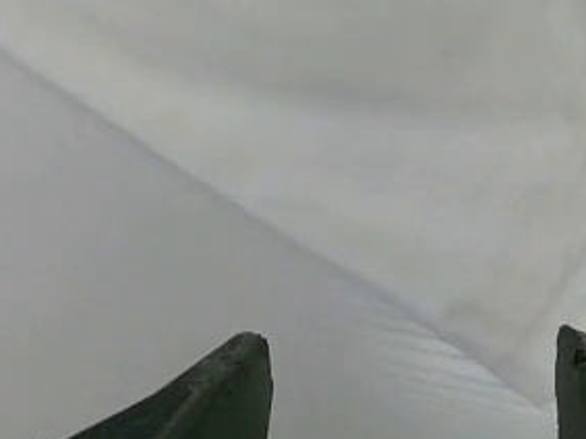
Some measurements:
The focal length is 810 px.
estimated depth of point <208, 427> ... 11 cm
camera-nearest of point <266, 390> and point <23, 150> ... point <266, 390>
3D distance between point <23, 150> and point <208, 427> ... 18 cm
camera depth of point <208, 150> ... 25 cm
